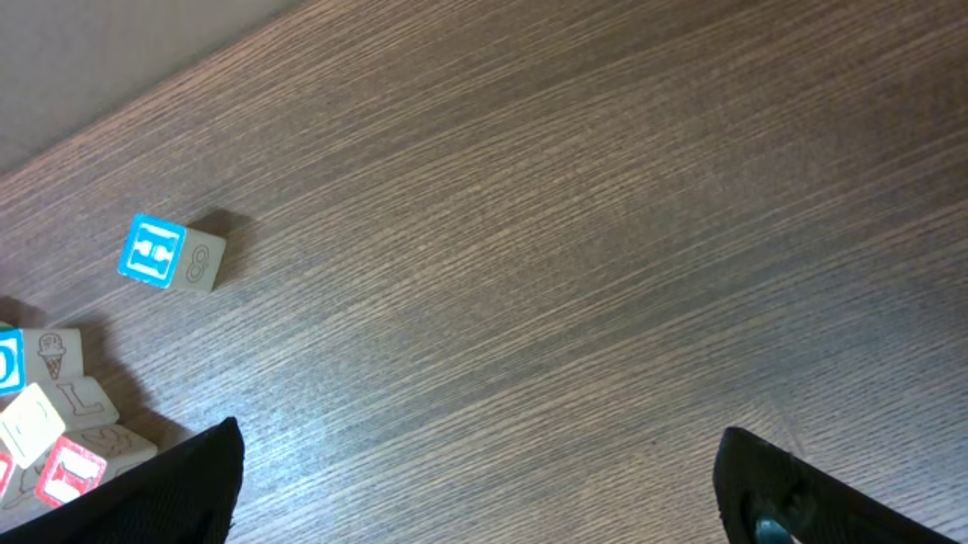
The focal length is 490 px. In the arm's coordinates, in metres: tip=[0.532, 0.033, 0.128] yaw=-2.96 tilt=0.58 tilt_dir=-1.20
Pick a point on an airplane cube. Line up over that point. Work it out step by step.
Airplane cube: pixel (96, 454)
Spot straight below the gripper: (516, 387)
Offset right in the image ~ -0.193 m
Offset up in the image ~ -0.031 m
Image right, in the arm's axes = (cos(yaw), sin(yaw)) = (cos(-2.96), sin(-2.96)) = (-0.984, -0.181)
Image up, in the arm's axes = (-sin(yaw), cos(yaw)) = (0.181, -0.984)
Move = offset right * image right + offset up * image up = -0.193 * (-0.984, -0.181) + (-0.031) * (0.181, -0.984) = (0.184, 0.065) m
Target = tip + move = (0.532, 0.033) + (0.184, 0.065) = (0.716, 0.098) m
Distance to move = sqrt(0.184**2 + 0.065**2) = 0.195 m
Already lined up (within 0.02 m)? 0.195 >= 0.02, so no
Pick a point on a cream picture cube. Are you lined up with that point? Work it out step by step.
Cream picture cube: pixel (79, 399)
Spot straight below the gripper: (516, 387)
Offset right in the image ~ -0.217 m
Offset up in the image ~ -0.008 m
Image right, in the arm's axes = (cos(yaw), sin(yaw)) = (cos(-2.96), sin(-2.96)) = (-0.984, -0.181)
Image up, in the arm's axes = (-sin(yaw), cos(yaw)) = (0.181, -0.984)
Move = offset right * image right + offset up * image up = -0.217 * (-0.984, -0.181) + (-0.008) * (0.181, -0.984) = (0.212, 0.047) m
Target = tip + move = (0.532, 0.033) + (0.212, 0.047) = (0.744, 0.080) m
Distance to move = sqrt(0.212**2 + 0.047**2) = 0.217 m
Lined up (within 0.02 m)? 0.217 >= 0.02, so no
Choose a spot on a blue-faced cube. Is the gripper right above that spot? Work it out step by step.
Blue-faced cube: pixel (173, 254)
Spot straight below the gripper: (516, 387)
Offset right in the image ~ -0.159 m
Offset up in the image ~ 0.061 m
Image right, in the arm's axes = (cos(yaw), sin(yaw)) = (cos(-2.96), sin(-2.96)) = (-0.984, -0.181)
Image up, in the arm's axes = (-sin(yaw), cos(yaw)) = (0.181, -0.984)
Move = offset right * image right + offset up * image up = -0.159 * (-0.984, -0.181) + 0.061 * (0.181, -0.984) = (0.167, -0.031) m
Target = tip + move = (0.532, 0.033) + (0.167, -0.031) = (0.699, 0.002) m
Distance to move = sqrt(0.167**2 + (-0.031)**2) = 0.170 m
Lined up (within 0.02 m)? 0.170 >= 0.02, so no
